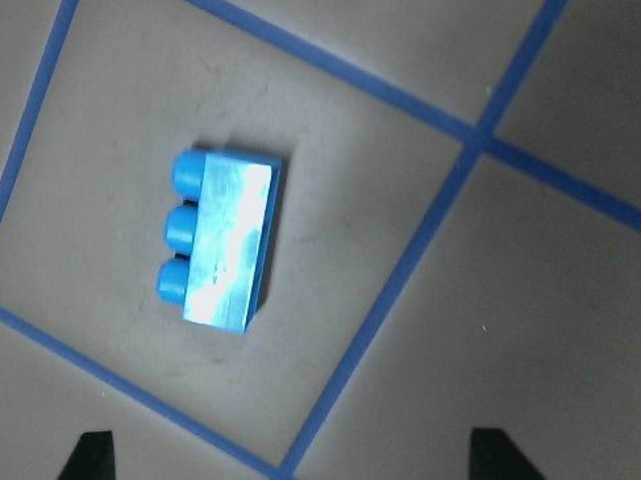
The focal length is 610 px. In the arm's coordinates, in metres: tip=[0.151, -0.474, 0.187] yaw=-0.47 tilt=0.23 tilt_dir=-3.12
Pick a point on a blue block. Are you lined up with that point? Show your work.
Blue block: pixel (220, 229)
Where the gripper would land: (339, 252)
Gap right in the picture ~ -0.060 m
Gap up in the picture ~ 0.019 m
Picture right, in the arm's axes = (cos(yaw), sin(yaw)) = (cos(-0.47), sin(-0.47)) = (0.892, -0.453)
Picture up, in the arm's axes = (-sin(yaw), cos(yaw)) = (0.453, 0.892)
Move = gap right * picture right + gap up * picture up = -0.060 * (0.892, -0.453) + 0.019 * (0.453, 0.892) = (-0.045, 0.044) m
Target = tip + move = (0.151, -0.474) + (-0.045, 0.044) = (0.106, -0.430) m
Length of the move = sqrt((-0.045)**2 + 0.044**2) = 0.063 m
Lined up (within 0.02 m)? 0.063 >= 0.02, so no
